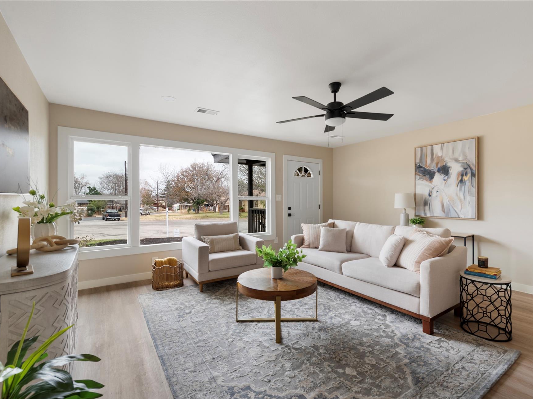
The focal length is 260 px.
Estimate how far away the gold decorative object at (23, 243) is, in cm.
139.5
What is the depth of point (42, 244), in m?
1.778
